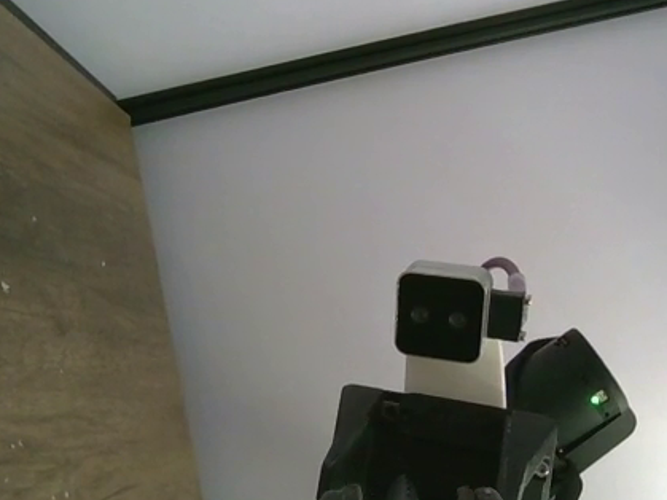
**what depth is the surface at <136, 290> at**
73.9 cm

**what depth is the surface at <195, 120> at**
91.5 cm

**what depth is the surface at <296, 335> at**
83.6 cm

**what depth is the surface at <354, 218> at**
86.0 cm

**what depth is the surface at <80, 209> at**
65.6 cm

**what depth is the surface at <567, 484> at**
34.7 cm

